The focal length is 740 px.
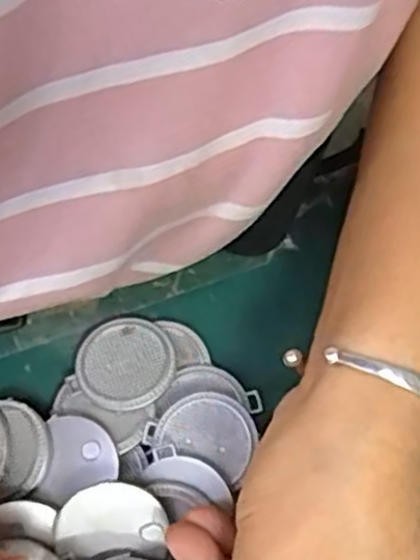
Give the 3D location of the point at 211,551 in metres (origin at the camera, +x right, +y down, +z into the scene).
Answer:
(0.000, 0.090, 0.240)

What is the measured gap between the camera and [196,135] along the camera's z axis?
0.22 metres

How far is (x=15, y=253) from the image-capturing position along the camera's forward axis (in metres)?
0.23

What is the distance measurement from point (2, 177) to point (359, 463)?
0.13 m

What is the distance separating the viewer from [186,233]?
0.26m

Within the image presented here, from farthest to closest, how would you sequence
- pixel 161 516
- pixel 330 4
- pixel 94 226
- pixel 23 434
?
pixel 23 434, pixel 161 516, pixel 94 226, pixel 330 4

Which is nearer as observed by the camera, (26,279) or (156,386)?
(26,279)

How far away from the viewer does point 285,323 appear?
31.7cm

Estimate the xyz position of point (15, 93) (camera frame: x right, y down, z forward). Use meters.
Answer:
(-0.049, -0.047, 0.197)

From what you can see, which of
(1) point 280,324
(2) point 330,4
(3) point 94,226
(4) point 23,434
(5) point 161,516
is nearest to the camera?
(2) point 330,4

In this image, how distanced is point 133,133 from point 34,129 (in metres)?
0.03

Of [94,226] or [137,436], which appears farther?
[137,436]

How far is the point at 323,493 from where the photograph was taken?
20.4 cm

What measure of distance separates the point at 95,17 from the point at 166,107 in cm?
3.2

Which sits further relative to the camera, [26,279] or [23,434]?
[23,434]

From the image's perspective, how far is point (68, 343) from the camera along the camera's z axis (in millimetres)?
319

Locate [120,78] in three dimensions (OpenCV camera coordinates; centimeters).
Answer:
(-2.3, -5.3, 20.3)

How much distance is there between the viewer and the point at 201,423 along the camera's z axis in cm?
28.3

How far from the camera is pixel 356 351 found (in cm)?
22.0

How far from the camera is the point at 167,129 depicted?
216mm

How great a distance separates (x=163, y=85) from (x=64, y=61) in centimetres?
2.7

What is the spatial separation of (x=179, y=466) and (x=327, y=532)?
3.25 inches

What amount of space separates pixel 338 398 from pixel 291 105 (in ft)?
0.28
